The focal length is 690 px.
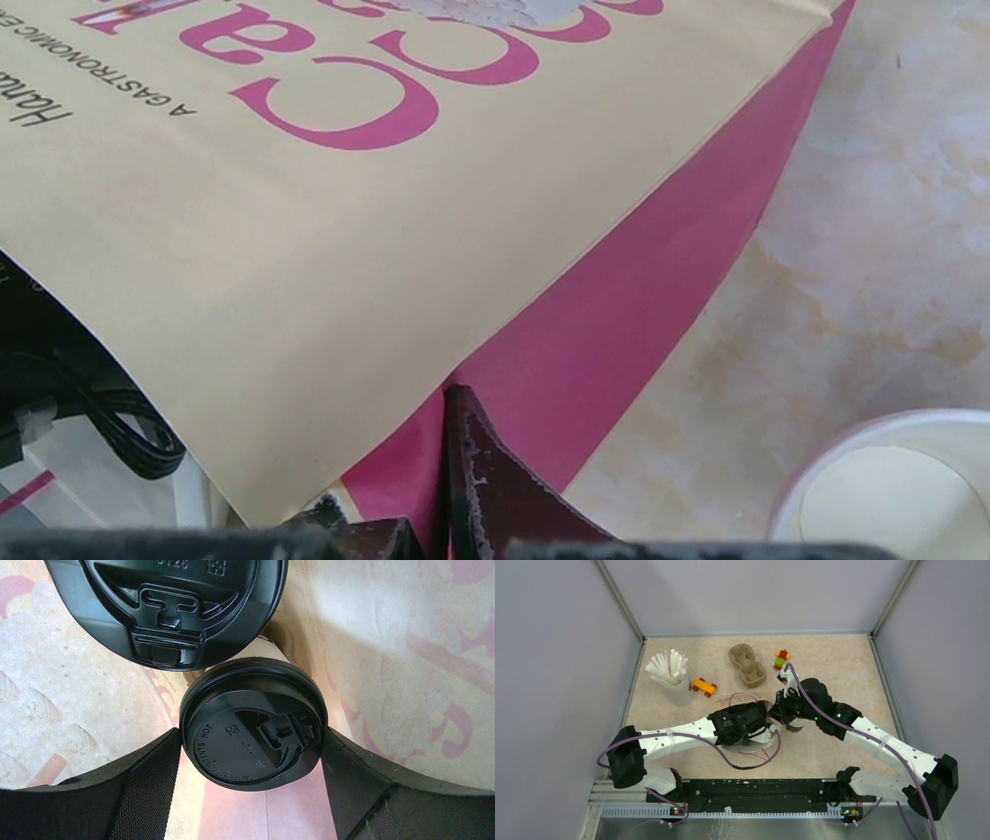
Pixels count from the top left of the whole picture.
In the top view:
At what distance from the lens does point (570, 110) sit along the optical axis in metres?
0.181

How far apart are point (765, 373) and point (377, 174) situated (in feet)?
0.751

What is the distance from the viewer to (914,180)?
301 mm

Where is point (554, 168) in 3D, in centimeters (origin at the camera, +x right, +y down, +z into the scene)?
(1.4, -2.6, 16.5)

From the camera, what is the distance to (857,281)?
30.2 centimetres

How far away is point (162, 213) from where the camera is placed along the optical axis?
127 mm

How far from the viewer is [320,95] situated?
170mm

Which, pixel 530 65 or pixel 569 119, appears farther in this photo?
pixel 530 65

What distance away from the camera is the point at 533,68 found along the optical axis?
0.647 feet

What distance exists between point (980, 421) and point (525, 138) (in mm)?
125

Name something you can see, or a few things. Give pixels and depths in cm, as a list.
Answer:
- bag (269,206): 13.3 cm

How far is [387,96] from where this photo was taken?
0.173m

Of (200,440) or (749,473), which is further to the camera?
(749,473)

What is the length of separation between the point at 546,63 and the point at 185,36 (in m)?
0.101

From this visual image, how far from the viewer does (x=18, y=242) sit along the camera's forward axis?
0.370 ft

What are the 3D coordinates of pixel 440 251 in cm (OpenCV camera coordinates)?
(-1.1, -0.6, 13.5)

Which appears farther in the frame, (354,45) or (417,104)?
(354,45)

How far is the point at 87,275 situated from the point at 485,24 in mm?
152
